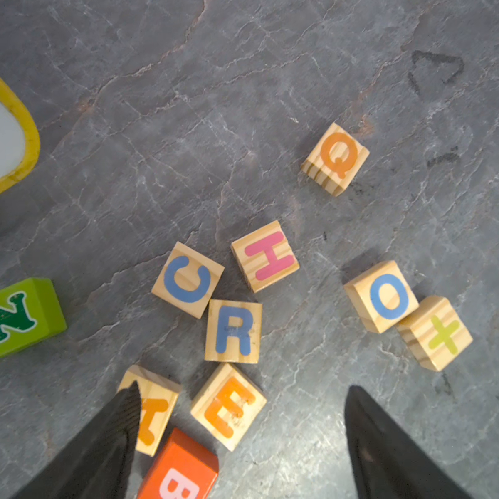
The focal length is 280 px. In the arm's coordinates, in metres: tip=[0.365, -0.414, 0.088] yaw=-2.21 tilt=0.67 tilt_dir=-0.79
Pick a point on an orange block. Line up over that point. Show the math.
Orange block: pixel (183, 473)
Going straight down, the gripper lands at: (221, 369)
Error right in the picture ≈ -0.019 m
Error up in the picture ≈ -0.045 m
Picture right, in the arm's axes = (cos(yaw), sin(yaw)) = (cos(-2.21), sin(-2.21)) = (-0.597, -0.803)
Picture up, in the arm's axes = (-sin(yaw), cos(yaw)) = (0.803, -0.597)
Move = error right * picture right + error up * picture up = -0.019 * (-0.597, -0.803) + (-0.045) * (0.803, -0.597) = (-0.025, 0.042) m
New position = tip + move = (0.365, -0.414) + (-0.025, 0.042) = (0.340, -0.372) m
Distance to move = sqrt((-0.025)^2 + 0.042^2) = 0.049 m
Lined up before moving (within 0.02 m)? 0.049 >= 0.02, so no
